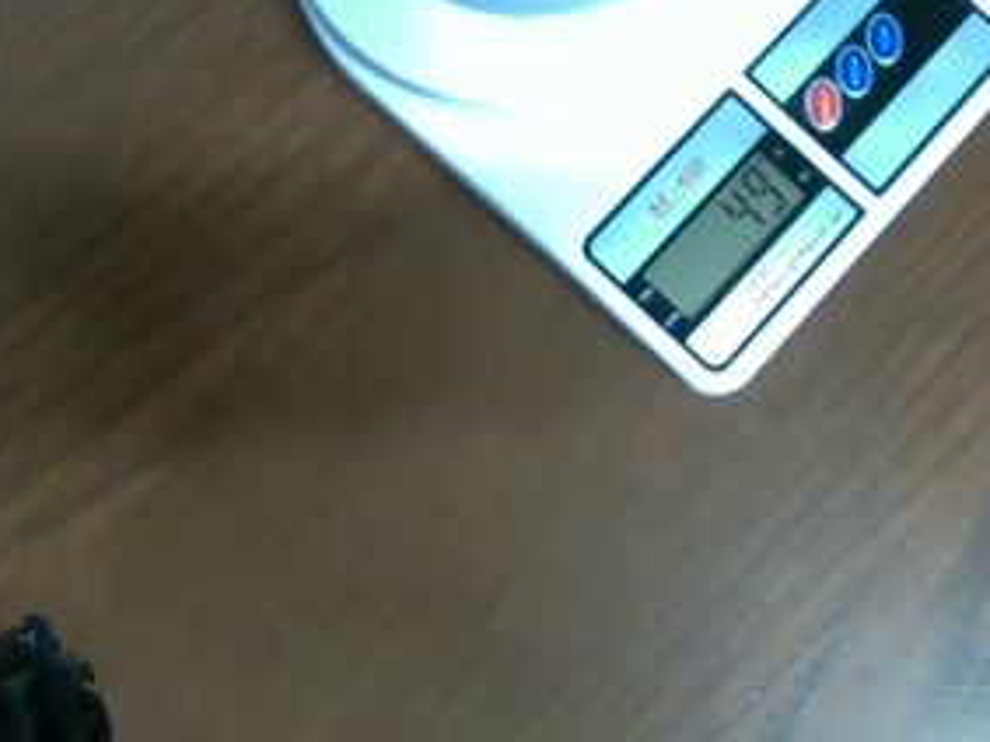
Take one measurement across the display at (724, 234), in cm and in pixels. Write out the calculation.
Actual size ≈ 5.2 cm
Edges: (665, 298), (782, 173)
Apparent size = √((782 - 665)² + (298 - 173)²) = 171 px
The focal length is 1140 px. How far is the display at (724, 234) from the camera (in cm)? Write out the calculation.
Distance from the camera = focal length · actual size / apparent size = 1140 · 5.2 / 171 = 34.7 cm
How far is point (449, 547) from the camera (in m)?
0.336
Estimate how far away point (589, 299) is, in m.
0.352
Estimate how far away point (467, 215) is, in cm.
35.8
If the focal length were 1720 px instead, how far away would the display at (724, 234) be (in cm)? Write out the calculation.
Distance from the camera = focal length · actual size / apparent size = 1720 · 5.2 / 171 = 52.3 cm
